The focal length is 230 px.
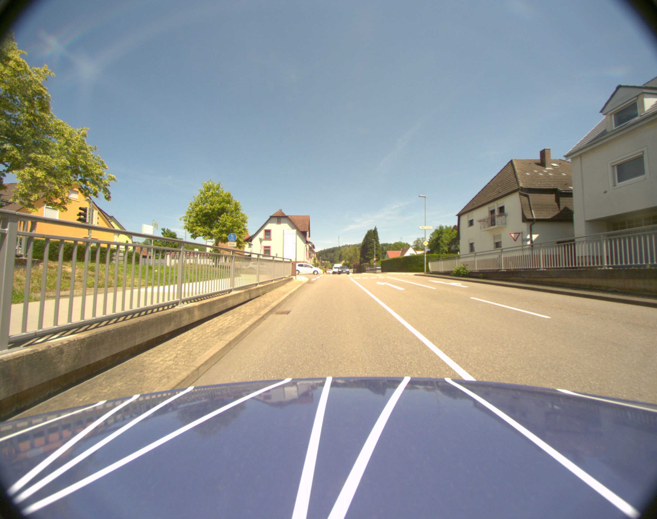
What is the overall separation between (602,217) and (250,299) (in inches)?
777

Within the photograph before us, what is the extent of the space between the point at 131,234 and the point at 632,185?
70.2 m

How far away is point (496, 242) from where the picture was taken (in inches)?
852

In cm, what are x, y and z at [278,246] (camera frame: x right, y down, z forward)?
(-869, -268, 3889)

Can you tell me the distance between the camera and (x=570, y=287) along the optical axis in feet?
31.0

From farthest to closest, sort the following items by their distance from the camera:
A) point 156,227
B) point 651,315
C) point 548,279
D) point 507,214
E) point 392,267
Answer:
1. point 392,267
2. point 507,214
3. point 156,227
4. point 548,279
5. point 651,315

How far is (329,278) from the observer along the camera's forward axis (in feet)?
73.1

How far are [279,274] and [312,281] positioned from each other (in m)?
6.29

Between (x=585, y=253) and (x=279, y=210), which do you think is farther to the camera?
(x=279, y=210)

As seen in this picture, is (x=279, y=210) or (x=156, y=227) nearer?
(x=156, y=227)

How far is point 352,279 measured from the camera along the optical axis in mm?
19987

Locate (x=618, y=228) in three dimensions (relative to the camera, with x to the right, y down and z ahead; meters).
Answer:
(17.30, -1.99, 13.81)

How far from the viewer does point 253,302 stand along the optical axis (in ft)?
27.5

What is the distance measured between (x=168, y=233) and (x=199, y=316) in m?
63.7

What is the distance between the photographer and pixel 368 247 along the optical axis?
73.2 meters

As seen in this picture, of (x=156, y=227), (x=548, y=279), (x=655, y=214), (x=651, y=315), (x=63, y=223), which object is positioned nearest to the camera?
(x=651, y=315)

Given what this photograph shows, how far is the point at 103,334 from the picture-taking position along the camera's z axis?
3288 millimetres

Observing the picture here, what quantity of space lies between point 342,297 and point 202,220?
1644cm

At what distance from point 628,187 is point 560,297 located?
31.4 ft

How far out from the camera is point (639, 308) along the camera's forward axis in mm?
6468

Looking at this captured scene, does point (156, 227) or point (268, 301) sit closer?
point (268, 301)

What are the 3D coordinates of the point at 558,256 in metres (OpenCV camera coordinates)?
(17.95, -0.42, 18.09)

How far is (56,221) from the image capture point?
2397 cm
